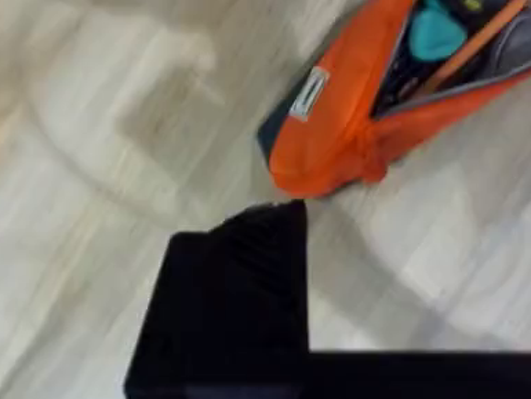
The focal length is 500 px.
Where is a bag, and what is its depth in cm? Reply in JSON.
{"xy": [378, 95], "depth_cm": 31.6}
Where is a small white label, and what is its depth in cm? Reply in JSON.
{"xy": [317, 79], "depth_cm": 35.4}
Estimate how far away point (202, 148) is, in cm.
38.7
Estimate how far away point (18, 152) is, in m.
0.364
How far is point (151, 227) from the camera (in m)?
0.392
